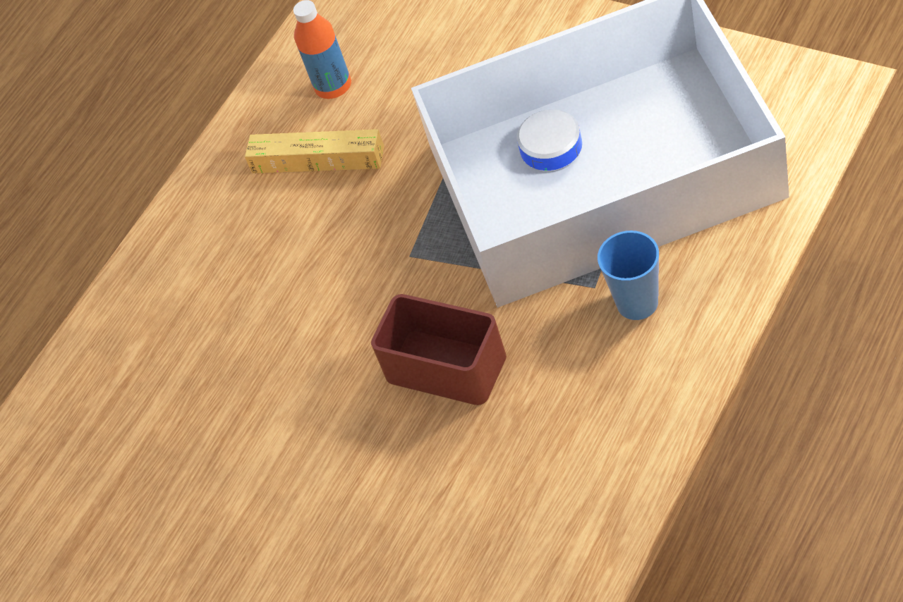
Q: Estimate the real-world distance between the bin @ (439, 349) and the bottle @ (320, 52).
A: 0.49 meters
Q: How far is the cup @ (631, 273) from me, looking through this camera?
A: 2.16 meters
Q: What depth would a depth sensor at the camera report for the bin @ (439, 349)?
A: 2.18 meters
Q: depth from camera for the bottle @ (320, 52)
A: 2.40 meters
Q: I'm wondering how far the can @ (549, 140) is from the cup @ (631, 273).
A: 0.25 meters
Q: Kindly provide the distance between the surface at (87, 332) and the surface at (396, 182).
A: 0.46 meters
